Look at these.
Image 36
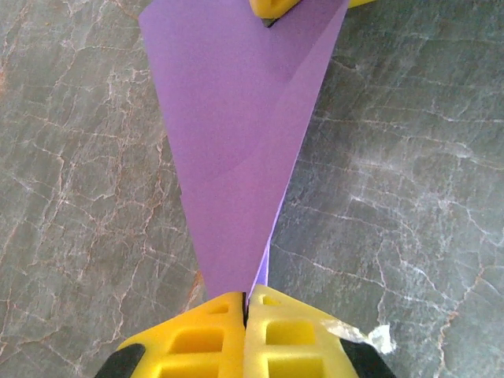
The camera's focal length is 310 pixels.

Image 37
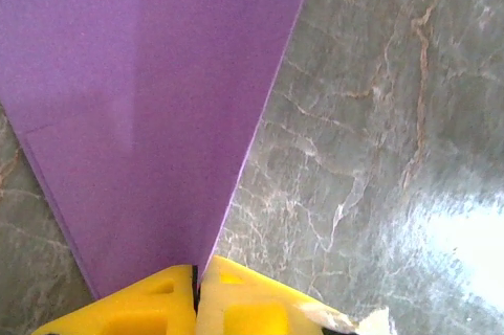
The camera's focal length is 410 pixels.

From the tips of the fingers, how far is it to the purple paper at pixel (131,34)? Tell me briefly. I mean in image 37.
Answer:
Approximately 6.2 cm.
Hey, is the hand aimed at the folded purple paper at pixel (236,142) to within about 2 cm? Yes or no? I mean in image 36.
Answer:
No.
